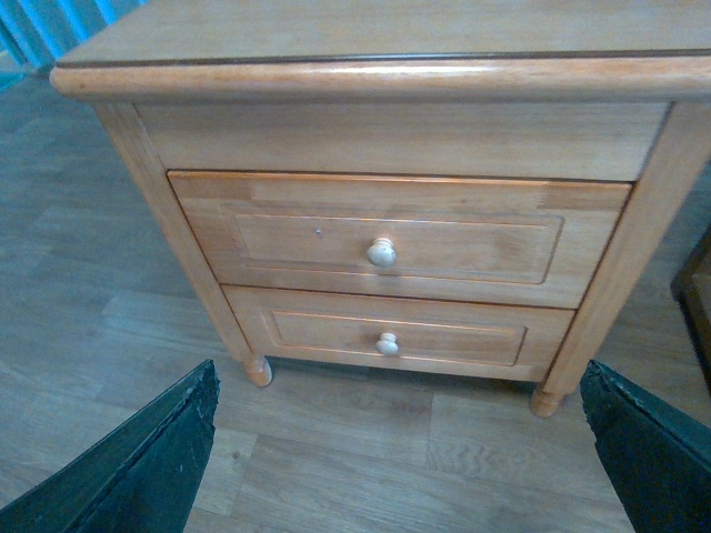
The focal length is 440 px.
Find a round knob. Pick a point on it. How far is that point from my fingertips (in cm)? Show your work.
Where the fingertips would meet: at (391, 371), depth ~ 10.0 cm
Round knob: at (381, 252), depth ~ 37.7 cm
Ahead = object depth - fingertip depth = 37.7 - 10.0 = 27.7 cm
Right of the fingertips ~ 1.4 cm
Down from the fingertips ~ -3.9 cm
Distance = sqrt(ahead**2 + right**2 + down**2) = sqrt(27.7**2 + 1.4**2 + (-3.9)**2) = 28.0 cm
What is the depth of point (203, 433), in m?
0.089
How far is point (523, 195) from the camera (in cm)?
33.5
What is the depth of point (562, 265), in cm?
38.2
